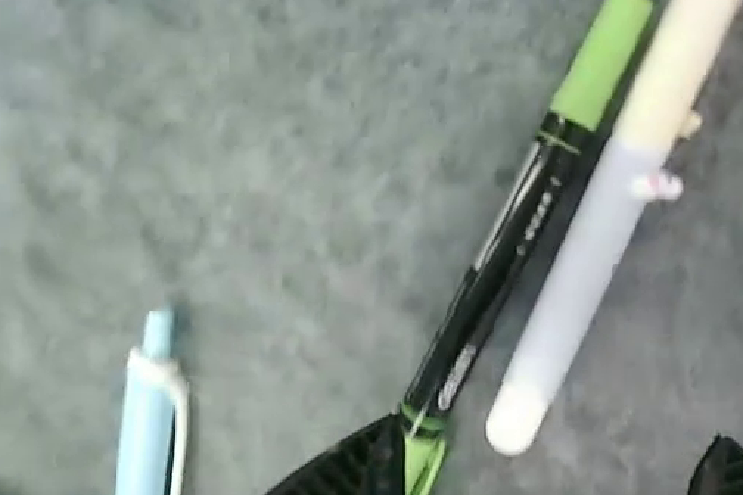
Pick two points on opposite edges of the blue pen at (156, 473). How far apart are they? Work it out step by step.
Real size ≈ 1.5 cm
Edges: (116, 469), (182, 476)
Size in the image = √((182 - 116)² + (476 - 469)²) = 66 px
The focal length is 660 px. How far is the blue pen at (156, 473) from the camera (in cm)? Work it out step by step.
Depth = focal length × real size / size in the image = 660 × 1.5 / 66 = 15.0 cm
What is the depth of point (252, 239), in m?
0.150
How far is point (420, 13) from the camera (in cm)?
13.8
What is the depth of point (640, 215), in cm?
14.8
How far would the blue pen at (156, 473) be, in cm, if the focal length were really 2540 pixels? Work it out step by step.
Depth = focal length × real size / size in the image = 2540 × 1.5 / 66 = 57.7 cm
